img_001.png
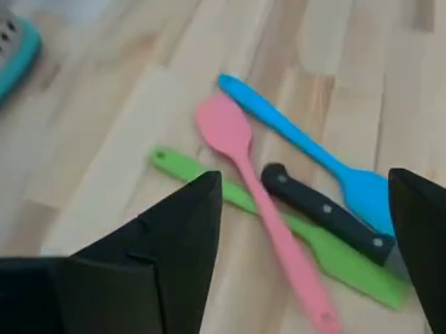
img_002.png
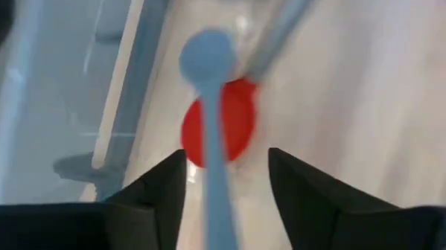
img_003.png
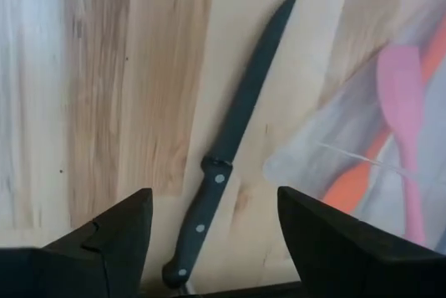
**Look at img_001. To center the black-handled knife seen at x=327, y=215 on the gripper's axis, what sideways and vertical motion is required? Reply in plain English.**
Correction is 26 millimeters to the right and 101 millimeters down.

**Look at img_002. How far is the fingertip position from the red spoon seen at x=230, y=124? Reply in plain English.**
Approximately 128 millimeters.

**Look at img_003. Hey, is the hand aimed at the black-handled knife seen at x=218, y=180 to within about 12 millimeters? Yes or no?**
No.

